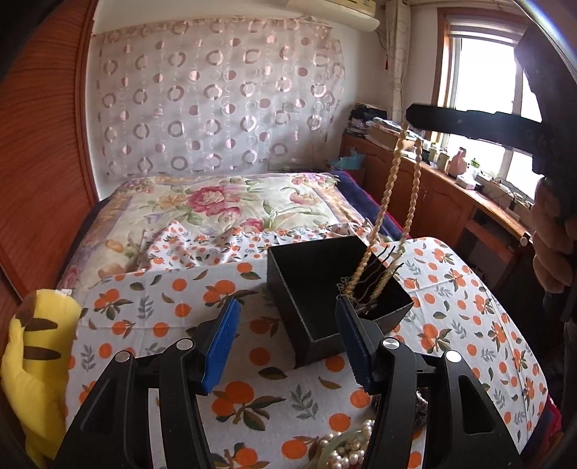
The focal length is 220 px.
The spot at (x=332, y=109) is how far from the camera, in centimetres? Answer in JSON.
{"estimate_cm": 183}
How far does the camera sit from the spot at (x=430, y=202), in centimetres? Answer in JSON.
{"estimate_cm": 126}
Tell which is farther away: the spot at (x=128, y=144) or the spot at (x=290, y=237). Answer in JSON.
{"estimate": "spot at (x=128, y=144)"}
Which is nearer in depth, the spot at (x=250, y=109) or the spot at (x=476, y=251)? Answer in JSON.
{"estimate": "spot at (x=476, y=251)"}
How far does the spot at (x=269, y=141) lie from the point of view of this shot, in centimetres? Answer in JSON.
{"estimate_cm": 189}
